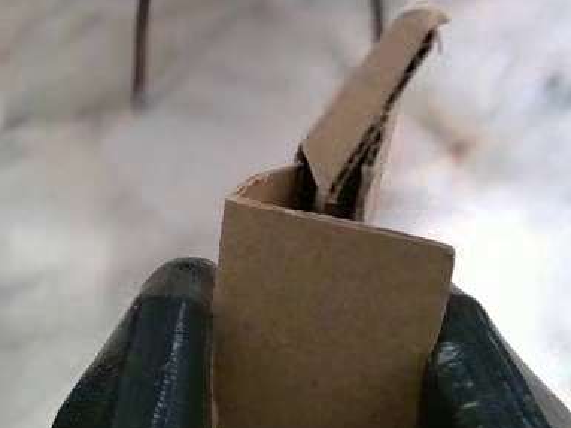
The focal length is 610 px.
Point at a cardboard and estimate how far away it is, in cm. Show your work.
Location: (328, 300)
Opposite edges: (215, 295), (445, 303)
Span in pixels = √((445 - 215)² + (303 - 295)²) = 230 px
Actual span ≈ 2.7 cm
Distance from the camera = focal length × actual span / span in pixels = 610 × 2.7 / 230 = 7.2 cm
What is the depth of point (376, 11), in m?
0.990
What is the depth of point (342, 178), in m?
0.086
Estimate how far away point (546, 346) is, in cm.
78.4
